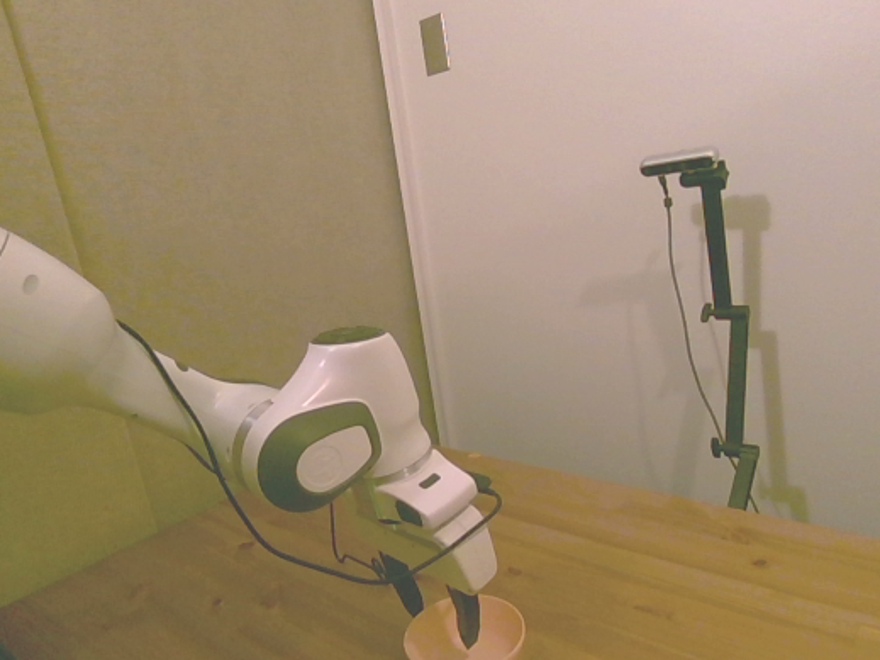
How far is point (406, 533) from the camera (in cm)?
65.7
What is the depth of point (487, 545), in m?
0.611
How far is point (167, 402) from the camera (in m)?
0.569
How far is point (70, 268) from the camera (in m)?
0.428
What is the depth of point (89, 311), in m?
0.425
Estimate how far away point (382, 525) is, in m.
0.685
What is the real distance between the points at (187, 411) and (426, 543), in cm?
25.1
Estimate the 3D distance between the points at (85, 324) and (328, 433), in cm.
19.2
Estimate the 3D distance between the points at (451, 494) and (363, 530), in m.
0.173
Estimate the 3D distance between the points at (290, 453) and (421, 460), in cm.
13.8
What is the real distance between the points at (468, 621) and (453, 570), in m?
0.086
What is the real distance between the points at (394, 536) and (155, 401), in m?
0.266
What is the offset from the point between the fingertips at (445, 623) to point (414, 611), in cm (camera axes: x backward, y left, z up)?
-2.2, 3.5, 0.5
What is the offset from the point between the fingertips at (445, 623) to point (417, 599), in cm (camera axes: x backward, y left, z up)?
-2.4, 3.1, 1.7
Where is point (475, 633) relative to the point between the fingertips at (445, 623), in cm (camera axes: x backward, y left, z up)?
3.6, -3.3, 0.4
